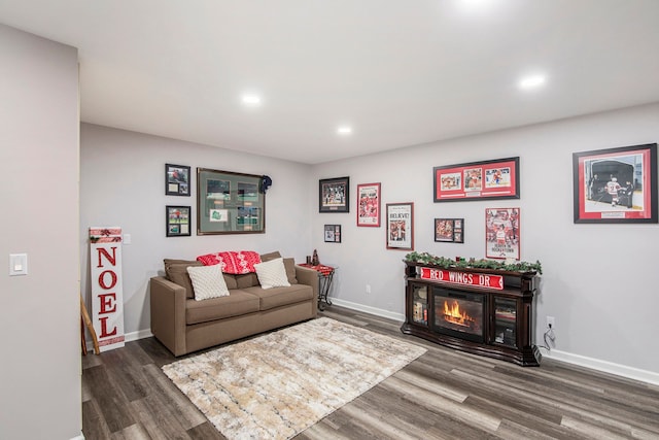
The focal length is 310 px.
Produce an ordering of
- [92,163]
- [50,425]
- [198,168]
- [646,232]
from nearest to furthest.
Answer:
[50,425], [646,232], [92,163], [198,168]

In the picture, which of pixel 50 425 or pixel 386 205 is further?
pixel 386 205

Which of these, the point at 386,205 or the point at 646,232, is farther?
the point at 386,205

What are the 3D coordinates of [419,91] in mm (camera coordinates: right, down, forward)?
(755, -1078, 2596)

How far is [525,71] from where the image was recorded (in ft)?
7.38

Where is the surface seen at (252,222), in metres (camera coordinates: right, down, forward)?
(-1.23, 0.03, 4.97)

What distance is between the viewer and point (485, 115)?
10.5ft

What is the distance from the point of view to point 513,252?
3590 mm

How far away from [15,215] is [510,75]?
11.0ft

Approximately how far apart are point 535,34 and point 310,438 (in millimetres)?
2869

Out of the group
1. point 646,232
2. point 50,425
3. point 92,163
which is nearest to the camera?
point 50,425

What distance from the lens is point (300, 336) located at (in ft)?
12.7

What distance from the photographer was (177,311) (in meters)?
3.20

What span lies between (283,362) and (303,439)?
1.14m

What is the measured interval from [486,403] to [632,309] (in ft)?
5.81

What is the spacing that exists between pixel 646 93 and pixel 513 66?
1.43 m

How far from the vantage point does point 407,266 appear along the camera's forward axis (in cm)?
409

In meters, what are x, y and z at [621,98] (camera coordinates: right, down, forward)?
(2.56, -1.06, 2.71)

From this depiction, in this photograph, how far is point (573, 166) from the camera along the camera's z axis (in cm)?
321

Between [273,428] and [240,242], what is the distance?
3.05m

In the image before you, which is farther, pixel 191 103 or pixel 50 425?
pixel 191 103

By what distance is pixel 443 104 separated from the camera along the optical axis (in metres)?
2.89

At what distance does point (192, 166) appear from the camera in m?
4.29
